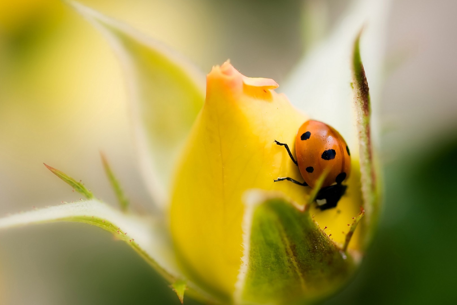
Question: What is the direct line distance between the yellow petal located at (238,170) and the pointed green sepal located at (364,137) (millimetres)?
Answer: 10 millimetres

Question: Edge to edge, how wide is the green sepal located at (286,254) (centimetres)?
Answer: 0.9 centimetres

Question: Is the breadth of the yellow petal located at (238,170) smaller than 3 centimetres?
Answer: yes

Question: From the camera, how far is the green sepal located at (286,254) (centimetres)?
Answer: 5.3 centimetres

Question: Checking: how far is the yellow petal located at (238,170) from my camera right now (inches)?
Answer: 2.1 inches

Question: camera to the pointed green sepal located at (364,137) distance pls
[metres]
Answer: 0.052 metres

